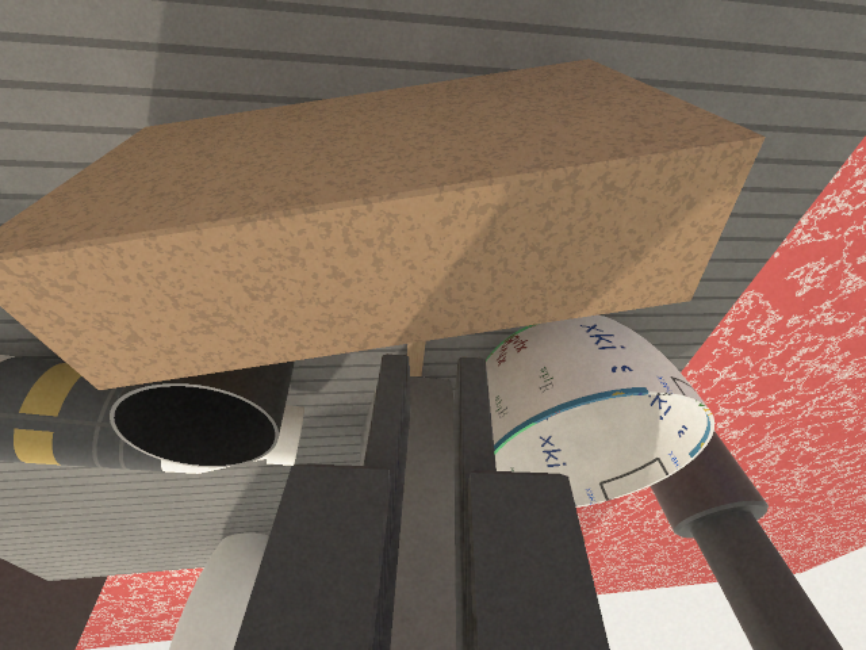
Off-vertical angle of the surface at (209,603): 7°
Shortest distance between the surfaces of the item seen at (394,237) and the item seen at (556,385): 6.4 cm
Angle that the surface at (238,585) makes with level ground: 81°
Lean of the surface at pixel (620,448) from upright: 5°
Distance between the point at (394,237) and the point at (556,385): 11.3 cm
